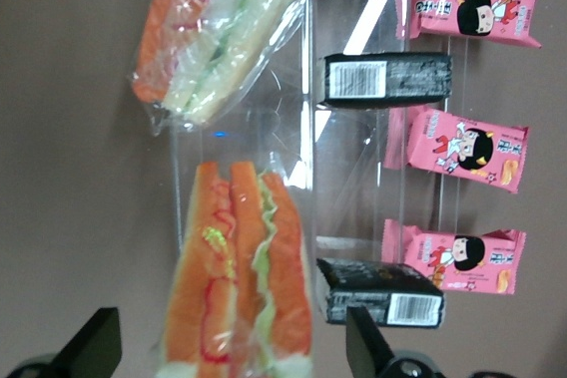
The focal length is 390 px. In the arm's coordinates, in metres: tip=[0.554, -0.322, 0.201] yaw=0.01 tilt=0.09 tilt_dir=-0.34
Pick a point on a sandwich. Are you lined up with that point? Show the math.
Sandwich: at (238, 332)
Spot straight below the gripper: (236, 310)
Gap right in the image ~ 0.000 m
Gap up in the image ~ 0.012 m, after correcting for the viewing angle (in raw pixels, the point is below the landing spot)
Image right, in the arm's axes = (cos(yaw), sin(yaw)) = (cos(0.01), sin(0.01)) = (1.000, 0.010)
Image up, in the arm's axes = (-sin(yaw), cos(yaw)) = (-0.010, 1.000)
Move = gap right * image right + gap up * image up = 0.000 * (1.000, 0.010) + 0.012 * (-0.010, 1.000) = (0.000, 0.012) m
New position = tip + move = (0.554, -0.322) + (0.000, 0.012) = (0.554, -0.310) m
Distance to move = sqrt(0.000**2 + 0.012**2) = 0.012 m
Lined up (within 0.02 m)? 0.012 < 0.02, so yes
